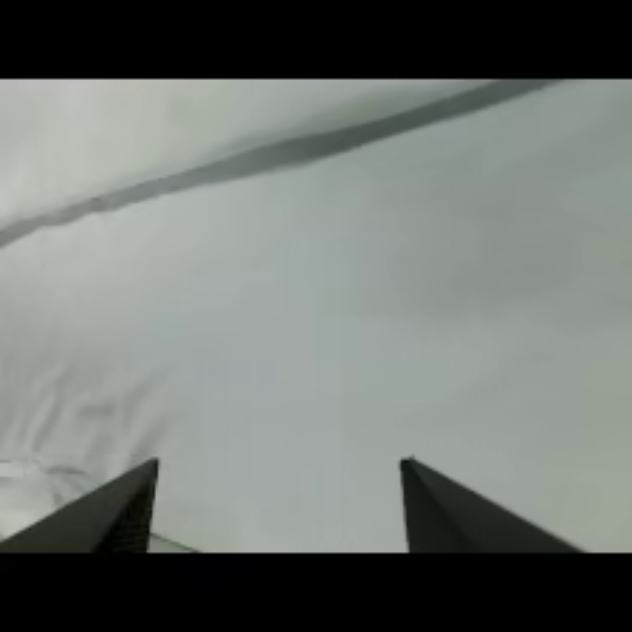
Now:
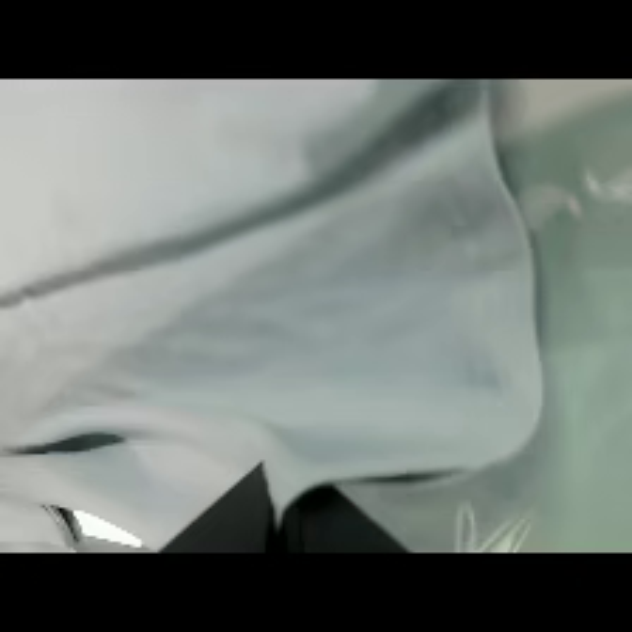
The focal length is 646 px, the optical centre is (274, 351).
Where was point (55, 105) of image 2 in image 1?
out of view
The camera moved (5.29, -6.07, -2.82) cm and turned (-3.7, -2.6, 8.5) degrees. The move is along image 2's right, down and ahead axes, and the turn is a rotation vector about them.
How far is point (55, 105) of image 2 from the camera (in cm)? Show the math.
Same point in image 1: out of view, so can't triangulate
Estimated depth ≈ 33.7 cm
